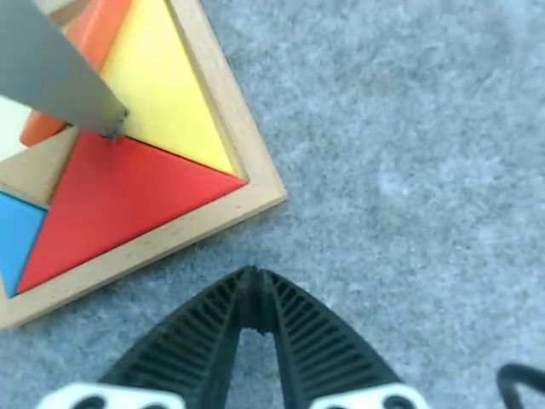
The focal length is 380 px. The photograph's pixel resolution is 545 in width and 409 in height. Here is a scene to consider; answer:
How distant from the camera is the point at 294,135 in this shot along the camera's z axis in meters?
0.142

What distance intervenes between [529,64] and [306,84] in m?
0.076

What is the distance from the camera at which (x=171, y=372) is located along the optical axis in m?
0.081

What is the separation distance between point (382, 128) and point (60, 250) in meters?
0.124

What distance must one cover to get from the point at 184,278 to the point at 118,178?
43mm

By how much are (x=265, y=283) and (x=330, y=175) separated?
0.154 feet

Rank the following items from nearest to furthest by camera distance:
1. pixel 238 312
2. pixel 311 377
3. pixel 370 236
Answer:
pixel 311 377
pixel 238 312
pixel 370 236

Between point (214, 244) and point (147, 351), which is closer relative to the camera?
point (147, 351)

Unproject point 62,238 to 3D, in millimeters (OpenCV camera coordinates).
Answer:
(-80, 12, 141)

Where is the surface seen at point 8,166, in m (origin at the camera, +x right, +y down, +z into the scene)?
(-0.106, -0.015, 0.149)

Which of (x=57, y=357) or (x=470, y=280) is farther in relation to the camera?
(x=57, y=357)

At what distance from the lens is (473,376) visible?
0.401ft

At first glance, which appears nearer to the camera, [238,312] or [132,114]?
[238,312]

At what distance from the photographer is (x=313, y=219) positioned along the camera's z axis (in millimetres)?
137

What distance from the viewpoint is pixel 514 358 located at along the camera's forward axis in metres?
0.121

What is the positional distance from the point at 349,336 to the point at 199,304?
0.039m

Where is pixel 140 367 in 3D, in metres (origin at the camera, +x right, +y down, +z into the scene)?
(-0.030, 0.034, 0.081)

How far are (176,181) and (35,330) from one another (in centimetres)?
8.2

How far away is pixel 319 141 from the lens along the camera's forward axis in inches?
5.50

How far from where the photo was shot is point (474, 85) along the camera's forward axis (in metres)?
0.133

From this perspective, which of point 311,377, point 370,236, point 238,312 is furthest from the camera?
point 370,236

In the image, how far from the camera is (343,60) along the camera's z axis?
0.142m

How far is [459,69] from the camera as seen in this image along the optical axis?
135 millimetres
